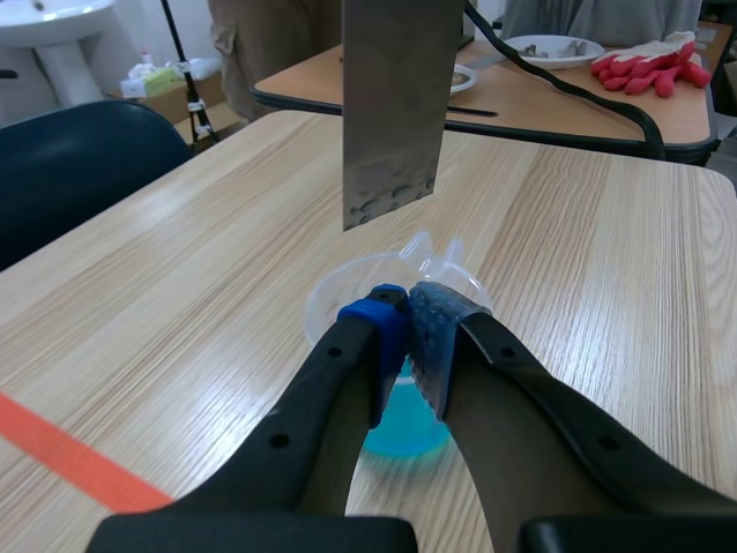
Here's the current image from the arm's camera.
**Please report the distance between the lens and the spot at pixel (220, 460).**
26.2cm

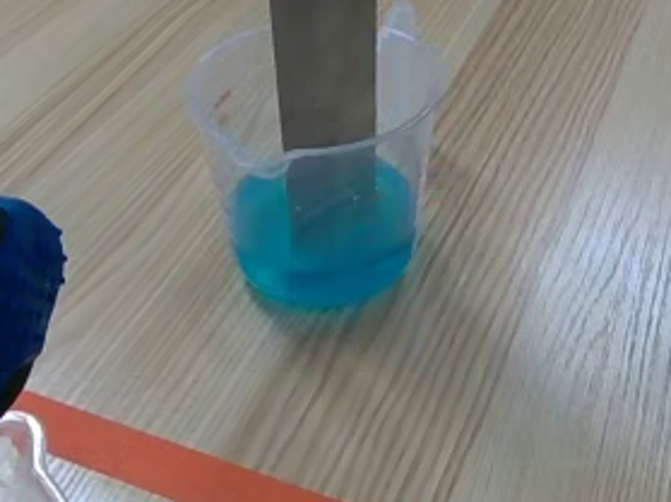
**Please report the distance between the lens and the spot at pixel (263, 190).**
33.2cm

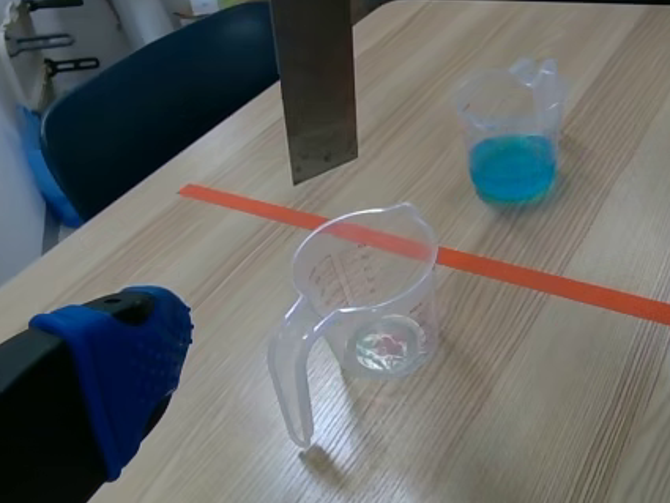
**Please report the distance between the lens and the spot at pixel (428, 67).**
78.2cm

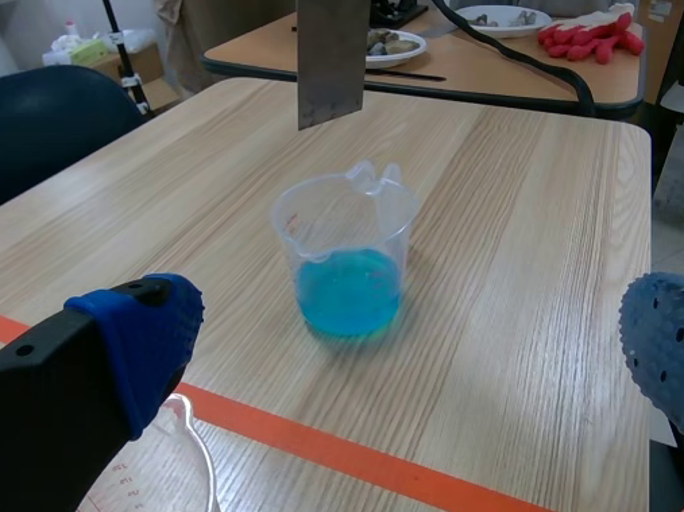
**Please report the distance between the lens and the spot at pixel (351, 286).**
33.6cm

